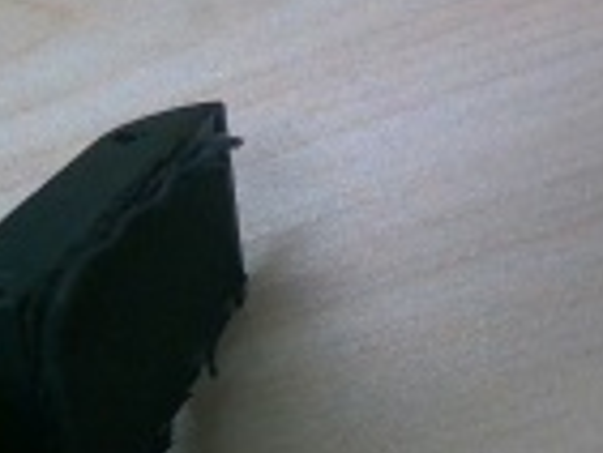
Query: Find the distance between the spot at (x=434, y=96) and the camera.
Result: 11.3 centimeters.
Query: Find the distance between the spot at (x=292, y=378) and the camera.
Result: 10.4 centimeters.
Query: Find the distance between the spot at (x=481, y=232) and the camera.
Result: 10.6 centimeters.
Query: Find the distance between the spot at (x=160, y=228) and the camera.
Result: 7.8 centimeters.
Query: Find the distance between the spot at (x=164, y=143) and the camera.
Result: 8.3 centimeters.
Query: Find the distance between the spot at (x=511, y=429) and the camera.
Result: 9.7 centimeters.
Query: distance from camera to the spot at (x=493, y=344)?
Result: 10.1 centimeters.
